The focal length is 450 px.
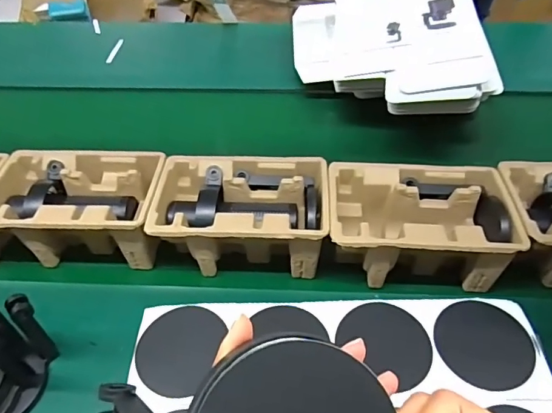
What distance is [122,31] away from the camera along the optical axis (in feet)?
3.788

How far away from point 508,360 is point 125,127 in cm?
102.7

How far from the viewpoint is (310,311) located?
0.482 m

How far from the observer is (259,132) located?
3.780ft

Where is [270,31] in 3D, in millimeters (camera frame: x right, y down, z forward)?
(-13, -443, 1132)

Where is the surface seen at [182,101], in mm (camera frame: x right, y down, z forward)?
(-238, -269, 1146)

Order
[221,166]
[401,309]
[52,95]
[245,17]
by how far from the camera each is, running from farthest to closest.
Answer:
[245,17] → [52,95] → [221,166] → [401,309]

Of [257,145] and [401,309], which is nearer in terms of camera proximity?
[401,309]

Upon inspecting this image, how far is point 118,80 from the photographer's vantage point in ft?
3.609

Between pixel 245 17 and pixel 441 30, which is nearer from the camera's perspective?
pixel 441 30

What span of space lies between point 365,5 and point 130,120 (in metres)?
0.641

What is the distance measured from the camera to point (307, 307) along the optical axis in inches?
19.04

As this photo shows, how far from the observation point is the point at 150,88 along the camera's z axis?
1.121 metres

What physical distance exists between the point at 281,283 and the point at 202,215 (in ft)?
0.491

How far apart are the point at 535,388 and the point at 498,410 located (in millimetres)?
44

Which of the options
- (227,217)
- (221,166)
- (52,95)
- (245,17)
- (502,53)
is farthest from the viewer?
(245,17)

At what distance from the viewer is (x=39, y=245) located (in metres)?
0.607

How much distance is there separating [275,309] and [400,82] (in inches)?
19.47

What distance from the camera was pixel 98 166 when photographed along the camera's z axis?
64.9cm

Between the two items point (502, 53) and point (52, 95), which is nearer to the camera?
point (52, 95)

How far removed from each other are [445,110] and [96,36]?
2.915 feet

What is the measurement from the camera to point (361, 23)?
93.8cm

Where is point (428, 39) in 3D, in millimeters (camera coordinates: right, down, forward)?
(282, -310, 829)
